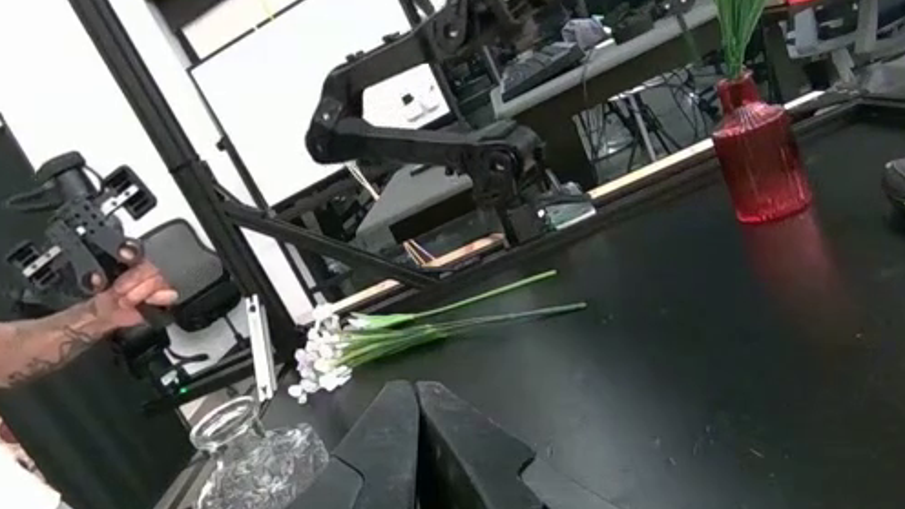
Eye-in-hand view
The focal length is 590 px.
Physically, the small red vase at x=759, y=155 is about 126 millimetres in length.
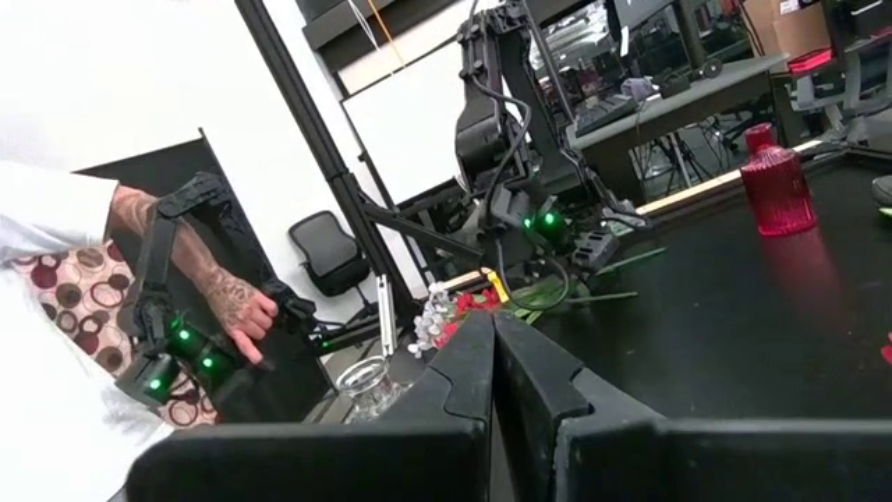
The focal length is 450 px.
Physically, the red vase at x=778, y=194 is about 131 millimetres in length.
